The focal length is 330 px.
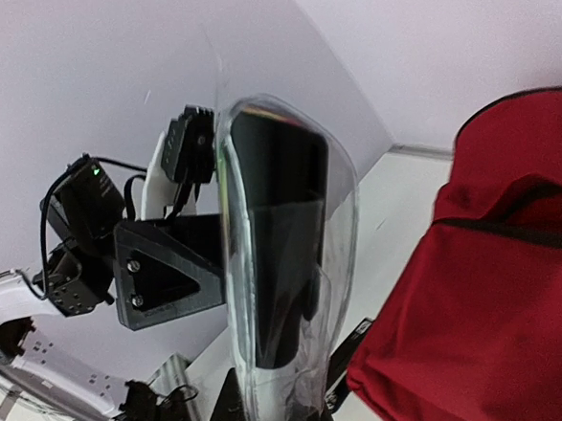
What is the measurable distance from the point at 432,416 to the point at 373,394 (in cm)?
6.3

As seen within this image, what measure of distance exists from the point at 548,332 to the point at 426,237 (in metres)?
0.14

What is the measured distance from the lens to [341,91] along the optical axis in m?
0.72

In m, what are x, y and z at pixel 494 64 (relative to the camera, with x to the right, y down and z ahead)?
(0.323, -0.222, 0.394)

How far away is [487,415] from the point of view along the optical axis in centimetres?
15.5

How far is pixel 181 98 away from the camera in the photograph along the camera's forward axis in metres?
0.58

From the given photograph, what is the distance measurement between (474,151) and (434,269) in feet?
0.50

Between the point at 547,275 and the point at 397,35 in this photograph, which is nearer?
the point at 547,275

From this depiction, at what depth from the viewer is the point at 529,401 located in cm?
13.9

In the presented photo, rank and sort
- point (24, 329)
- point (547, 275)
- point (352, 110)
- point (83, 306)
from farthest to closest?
point (352, 110), point (24, 329), point (83, 306), point (547, 275)

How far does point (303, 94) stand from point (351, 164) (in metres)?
0.21

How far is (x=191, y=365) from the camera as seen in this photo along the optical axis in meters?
0.68

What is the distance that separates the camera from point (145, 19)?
0.52m

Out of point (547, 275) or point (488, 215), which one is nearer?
point (547, 275)

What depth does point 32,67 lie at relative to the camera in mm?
445

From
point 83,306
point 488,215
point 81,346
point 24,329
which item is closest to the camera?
point 488,215

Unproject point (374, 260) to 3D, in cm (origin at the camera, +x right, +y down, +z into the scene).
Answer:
(16.4, 8.8, 55.8)

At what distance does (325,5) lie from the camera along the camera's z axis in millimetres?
574

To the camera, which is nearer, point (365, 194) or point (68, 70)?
point (68, 70)

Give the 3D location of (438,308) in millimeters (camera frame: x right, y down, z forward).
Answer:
(114, 71, 213)

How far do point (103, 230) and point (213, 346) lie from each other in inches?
20.09

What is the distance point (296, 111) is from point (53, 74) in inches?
19.74

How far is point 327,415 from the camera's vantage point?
67mm
